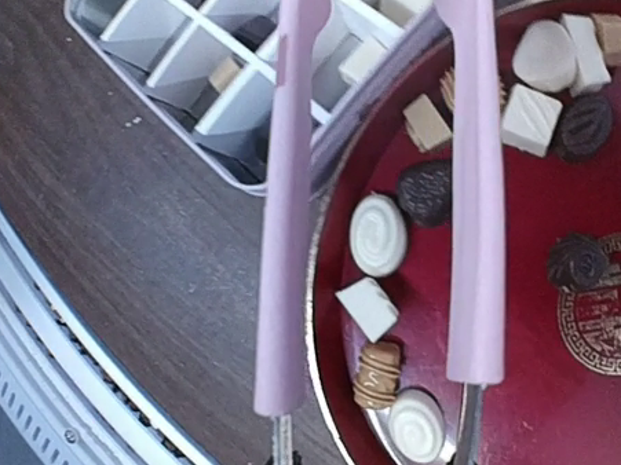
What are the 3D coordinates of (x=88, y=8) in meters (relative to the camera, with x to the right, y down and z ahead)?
(-0.135, -0.130, 0.235)

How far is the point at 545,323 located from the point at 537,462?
0.246 feet

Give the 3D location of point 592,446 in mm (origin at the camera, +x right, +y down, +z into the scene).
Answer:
(140, 111, 190)

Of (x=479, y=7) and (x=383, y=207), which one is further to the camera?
(x=383, y=207)

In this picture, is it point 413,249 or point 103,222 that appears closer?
point 413,249

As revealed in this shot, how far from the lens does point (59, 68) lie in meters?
0.293

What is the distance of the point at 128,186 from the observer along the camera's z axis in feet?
0.886

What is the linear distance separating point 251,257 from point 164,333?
2.88 inches

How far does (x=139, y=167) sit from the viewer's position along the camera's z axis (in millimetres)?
268

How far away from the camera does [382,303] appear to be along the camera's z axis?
19.9cm

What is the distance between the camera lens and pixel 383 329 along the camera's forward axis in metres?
0.197

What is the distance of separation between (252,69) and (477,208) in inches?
5.80

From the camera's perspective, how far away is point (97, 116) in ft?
0.918

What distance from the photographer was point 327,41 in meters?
0.217

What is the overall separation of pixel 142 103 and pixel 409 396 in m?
0.225

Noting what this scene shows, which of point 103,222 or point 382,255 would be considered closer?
point 382,255

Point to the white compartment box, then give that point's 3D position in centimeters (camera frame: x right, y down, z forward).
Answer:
[193, 48], at (-5.9, -8.8, 21.2)

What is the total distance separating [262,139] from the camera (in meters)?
0.226
